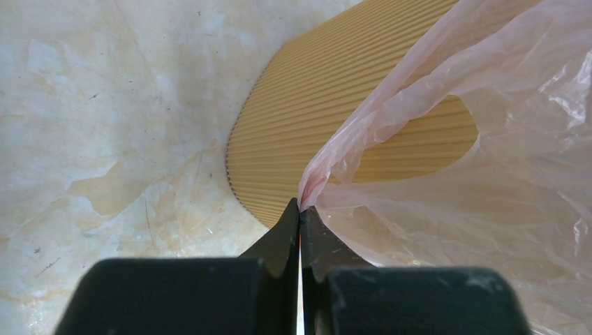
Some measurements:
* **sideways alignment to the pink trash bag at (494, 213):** 8 cm to the right
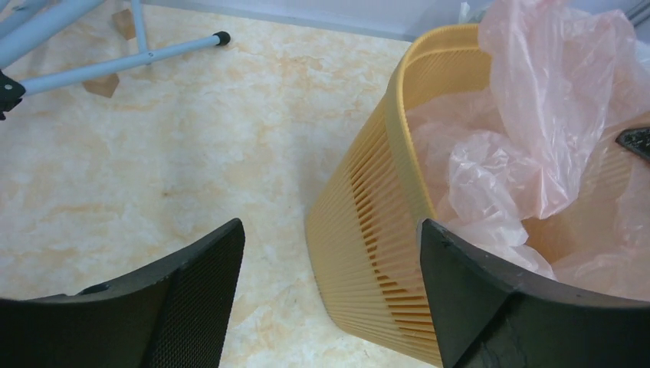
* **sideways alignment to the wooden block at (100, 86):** 31 cm to the left
